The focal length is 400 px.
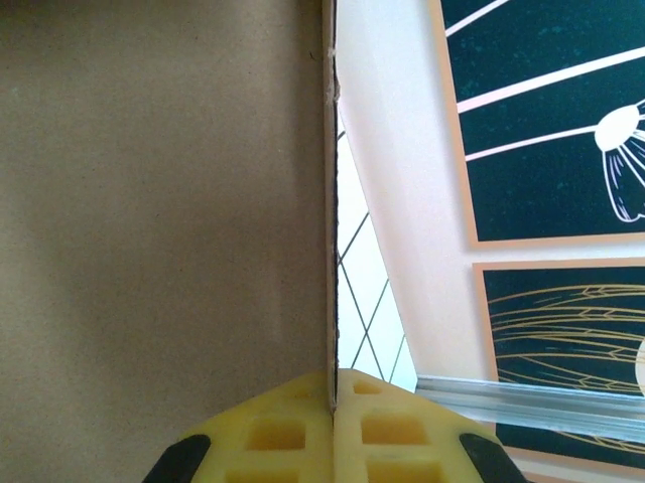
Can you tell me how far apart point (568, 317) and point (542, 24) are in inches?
13.37

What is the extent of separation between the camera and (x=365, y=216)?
1.510ft

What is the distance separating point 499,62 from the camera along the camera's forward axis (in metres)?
0.370

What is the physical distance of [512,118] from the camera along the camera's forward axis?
0.391 metres

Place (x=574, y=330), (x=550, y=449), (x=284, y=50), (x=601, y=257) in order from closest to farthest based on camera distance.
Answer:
(x=284, y=50)
(x=601, y=257)
(x=574, y=330)
(x=550, y=449)

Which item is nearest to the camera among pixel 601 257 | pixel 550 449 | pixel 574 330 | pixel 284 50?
pixel 284 50

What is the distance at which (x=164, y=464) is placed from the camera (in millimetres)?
57

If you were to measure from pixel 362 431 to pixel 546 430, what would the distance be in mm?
616

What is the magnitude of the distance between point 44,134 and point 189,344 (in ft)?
0.262

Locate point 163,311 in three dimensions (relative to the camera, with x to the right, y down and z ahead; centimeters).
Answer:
(-4.7, 2.0, 11.9)

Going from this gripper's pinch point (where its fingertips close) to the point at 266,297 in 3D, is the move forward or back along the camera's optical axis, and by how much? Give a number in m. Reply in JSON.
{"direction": "forward", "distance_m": 0.022}

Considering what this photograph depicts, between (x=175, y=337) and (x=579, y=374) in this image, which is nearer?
(x=175, y=337)

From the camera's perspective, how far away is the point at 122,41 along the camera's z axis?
0.115 m

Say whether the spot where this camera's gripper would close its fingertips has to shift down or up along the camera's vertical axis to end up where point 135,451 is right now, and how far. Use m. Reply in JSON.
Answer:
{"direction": "down", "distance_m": 0.029}

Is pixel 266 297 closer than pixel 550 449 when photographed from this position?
Yes

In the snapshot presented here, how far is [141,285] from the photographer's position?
0.119 meters

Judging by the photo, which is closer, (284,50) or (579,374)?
(284,50)

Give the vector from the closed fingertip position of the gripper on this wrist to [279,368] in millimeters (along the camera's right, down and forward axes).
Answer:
(-14, 1, 22)

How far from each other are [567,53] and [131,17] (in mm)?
372

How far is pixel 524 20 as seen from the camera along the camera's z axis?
345mm

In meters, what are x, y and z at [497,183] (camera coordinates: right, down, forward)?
(0.191, -0.068, 0.433)

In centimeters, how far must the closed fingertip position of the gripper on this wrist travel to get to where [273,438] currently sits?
2.4

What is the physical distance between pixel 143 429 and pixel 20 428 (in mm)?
43

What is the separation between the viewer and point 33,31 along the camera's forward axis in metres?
0.122

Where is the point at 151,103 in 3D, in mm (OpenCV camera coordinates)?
(-50, -42, 116)

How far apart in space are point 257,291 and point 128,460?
6.7 centimetres

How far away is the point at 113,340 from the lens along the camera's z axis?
0.395 feet
